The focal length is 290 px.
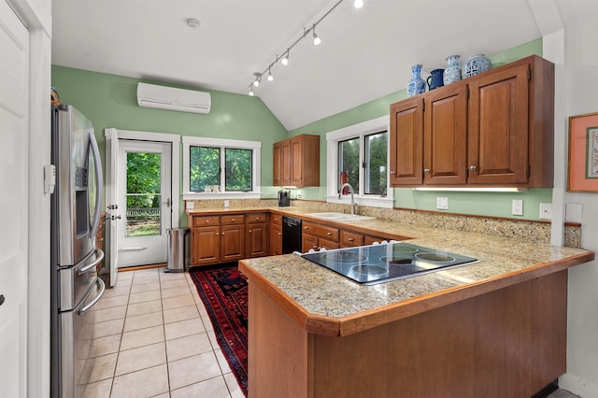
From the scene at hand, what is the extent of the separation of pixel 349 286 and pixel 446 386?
0.75 m

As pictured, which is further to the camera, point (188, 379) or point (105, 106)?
point (105, 106)

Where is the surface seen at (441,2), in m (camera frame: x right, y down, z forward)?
(1.10, -1.52, 2.25)

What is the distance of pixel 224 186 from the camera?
17.5 feet

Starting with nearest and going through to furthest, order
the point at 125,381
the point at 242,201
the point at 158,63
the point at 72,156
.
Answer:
1. the point at 72,156
2. the point at 125,381
3. the point at 158,63
4. the point at 242,201

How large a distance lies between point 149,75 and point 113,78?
1.73 ft

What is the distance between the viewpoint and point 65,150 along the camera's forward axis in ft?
5.30

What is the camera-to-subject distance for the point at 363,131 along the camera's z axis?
385 cm

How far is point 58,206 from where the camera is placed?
1600 mm

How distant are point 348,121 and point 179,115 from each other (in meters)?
2.82

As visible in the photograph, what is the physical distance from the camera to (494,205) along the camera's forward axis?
2.34 m

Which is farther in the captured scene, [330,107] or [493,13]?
[330,107]

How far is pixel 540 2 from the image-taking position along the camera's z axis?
6.05 ft

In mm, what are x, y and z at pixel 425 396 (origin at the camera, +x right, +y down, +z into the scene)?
(560, 873, 1290)

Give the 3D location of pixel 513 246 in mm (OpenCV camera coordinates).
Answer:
(1413, 311, 1923)

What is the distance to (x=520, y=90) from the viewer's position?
1831 millimetres

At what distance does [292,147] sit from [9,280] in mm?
4117

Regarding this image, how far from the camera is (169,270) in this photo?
447 cm

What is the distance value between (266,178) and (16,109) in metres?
4.45

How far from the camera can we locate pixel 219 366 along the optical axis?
213cm

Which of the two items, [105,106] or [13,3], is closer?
[13,3]

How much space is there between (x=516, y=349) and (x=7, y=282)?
2.49 metres

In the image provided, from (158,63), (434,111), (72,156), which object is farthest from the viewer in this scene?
(158,63)
